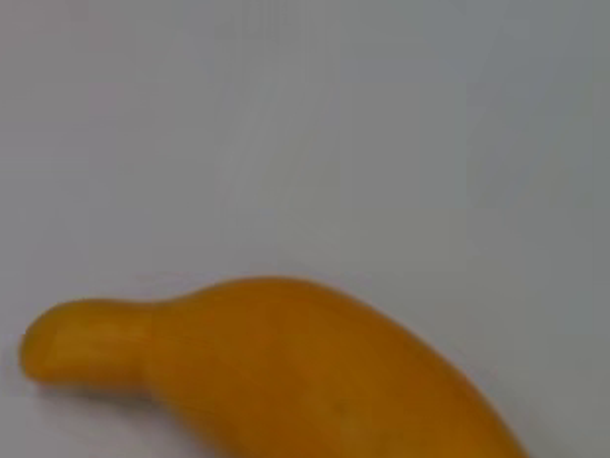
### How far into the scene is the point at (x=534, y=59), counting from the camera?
About 25.7 cm

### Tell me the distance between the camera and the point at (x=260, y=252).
About 24.3 cm

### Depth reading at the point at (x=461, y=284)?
About 24.0 cm

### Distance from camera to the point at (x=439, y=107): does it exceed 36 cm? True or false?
False

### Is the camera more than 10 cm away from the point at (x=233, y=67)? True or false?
True

